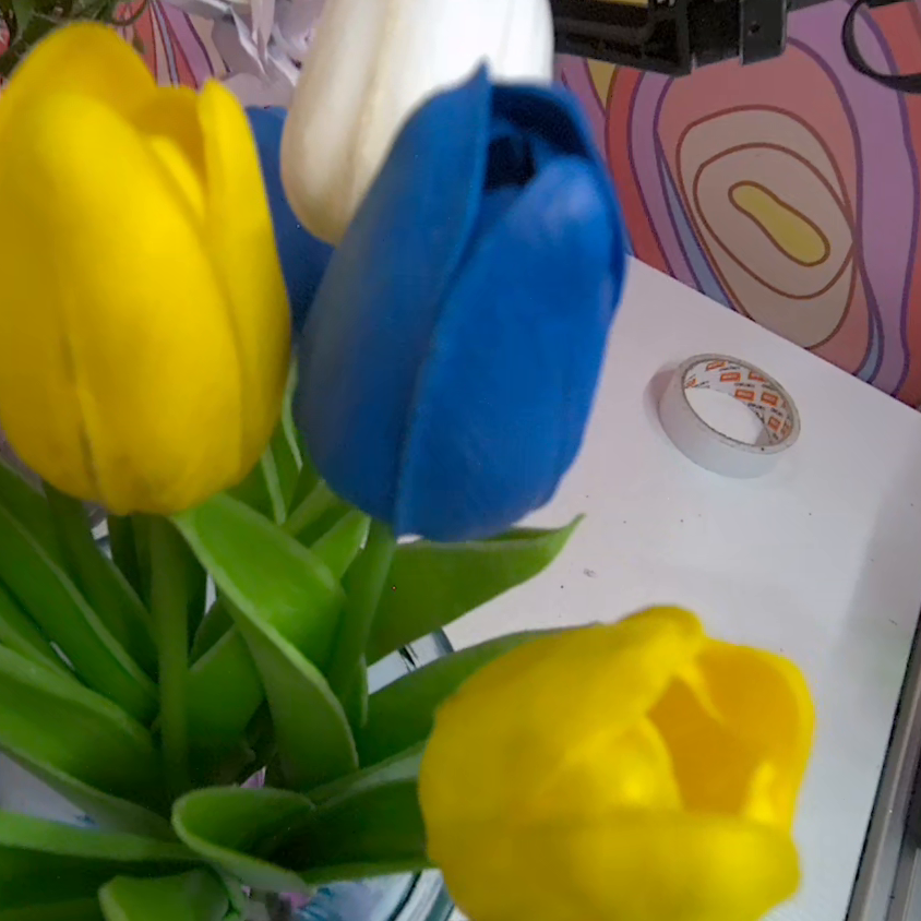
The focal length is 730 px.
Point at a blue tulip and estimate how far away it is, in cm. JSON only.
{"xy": [452, 339], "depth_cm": 6.2}
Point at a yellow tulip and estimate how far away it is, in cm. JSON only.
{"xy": [612, 767], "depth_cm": 6.1}
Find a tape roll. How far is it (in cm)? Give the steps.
Pixel: (700, 394)
Edges: (668, 378), (782, 451)
Span in the image = sqrt((782 - 668)^2 + (451 - 378)^2) = 135 px
Physical span ≈ 9.1 cm
Distance from the camera = focal length * physical span / span in the image = 730 * 9.1 / 135 = 49.2 cm
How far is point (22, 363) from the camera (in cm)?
7.1
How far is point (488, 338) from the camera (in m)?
0.062
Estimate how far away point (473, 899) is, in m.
0.074
